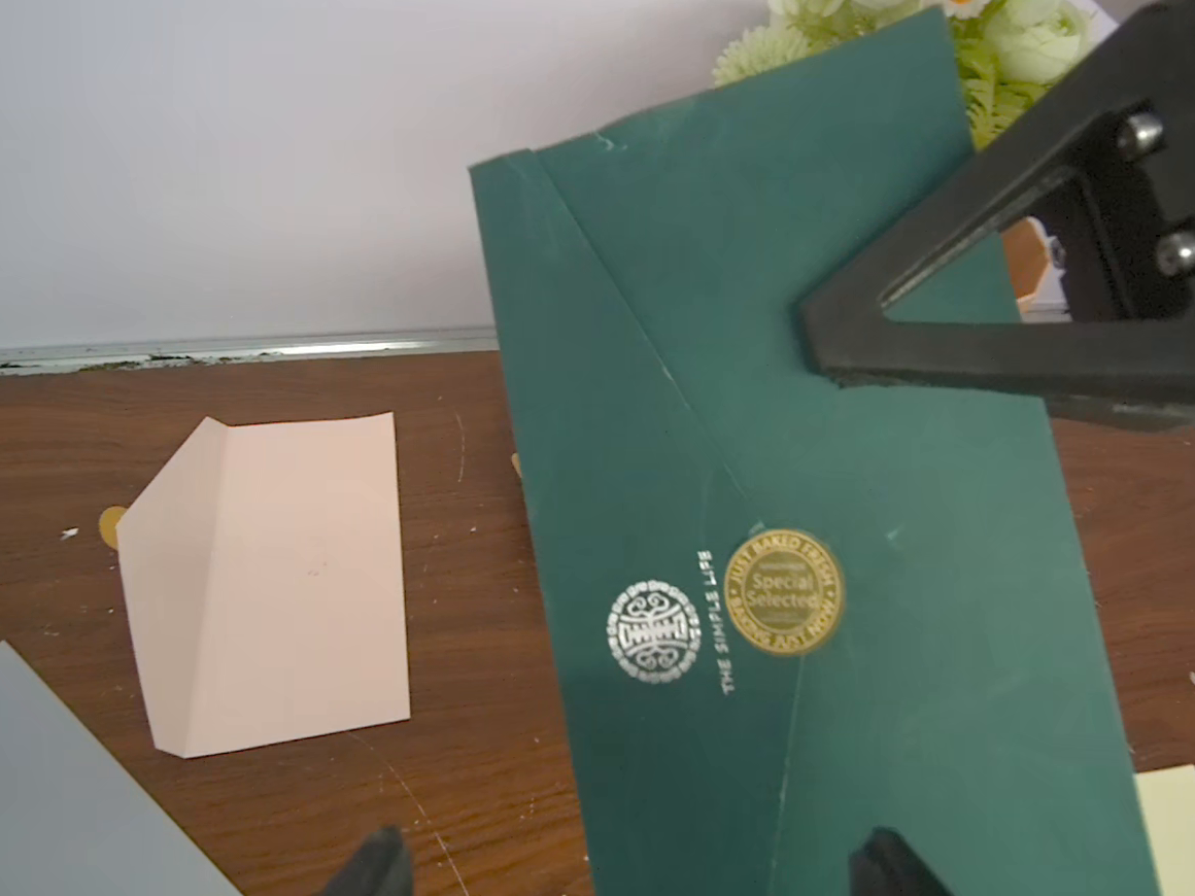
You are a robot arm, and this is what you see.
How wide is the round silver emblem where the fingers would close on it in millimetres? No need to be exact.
approximately 21 mm
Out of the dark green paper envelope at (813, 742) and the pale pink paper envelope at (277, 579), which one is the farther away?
the pale pink paper envelope
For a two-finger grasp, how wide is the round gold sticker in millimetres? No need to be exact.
approximately 26 mm
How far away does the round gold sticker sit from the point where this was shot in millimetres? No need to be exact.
approximately 150 mm
